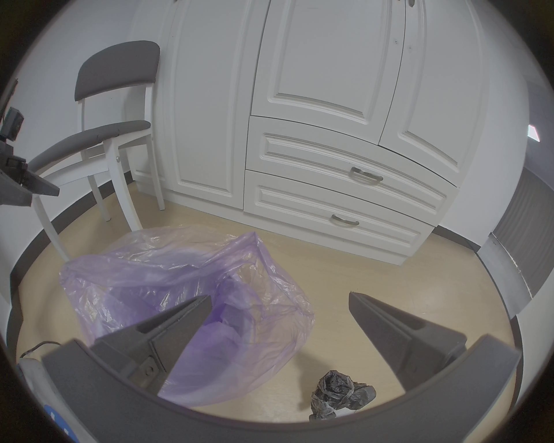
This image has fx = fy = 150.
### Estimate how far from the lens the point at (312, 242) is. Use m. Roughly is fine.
Approximately 0.64 m

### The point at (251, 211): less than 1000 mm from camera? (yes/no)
Yes

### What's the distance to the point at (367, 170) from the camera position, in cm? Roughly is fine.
Approximately 41 cm

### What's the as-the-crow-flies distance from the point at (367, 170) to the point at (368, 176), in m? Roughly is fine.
Approximately 0.02 m

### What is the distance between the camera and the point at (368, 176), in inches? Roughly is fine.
Approximately 16 in

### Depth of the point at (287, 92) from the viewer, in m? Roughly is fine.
Approximately 0.34 m

